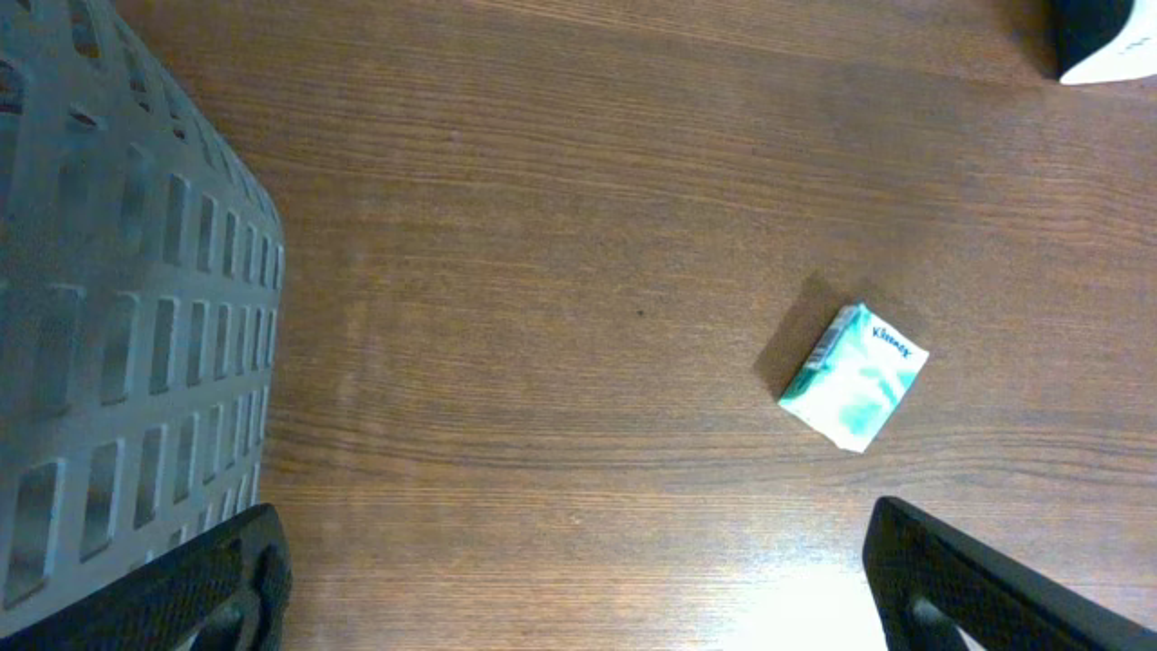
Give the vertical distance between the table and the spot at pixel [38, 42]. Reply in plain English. It's 227 mm up.
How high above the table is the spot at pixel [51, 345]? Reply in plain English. It's 214 mm up.
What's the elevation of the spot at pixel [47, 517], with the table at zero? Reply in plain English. It's 209 mm up.
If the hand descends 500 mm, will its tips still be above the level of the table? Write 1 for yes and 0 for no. 0.
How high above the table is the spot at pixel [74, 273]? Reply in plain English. Its height is 210 mm.
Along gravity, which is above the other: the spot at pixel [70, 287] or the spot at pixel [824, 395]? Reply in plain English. The spot at pixel [70, 287] is higher.
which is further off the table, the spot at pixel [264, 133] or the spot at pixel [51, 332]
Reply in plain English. The spot at pixel [51, 332] is higher.
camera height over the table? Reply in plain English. It's 346 mm up.
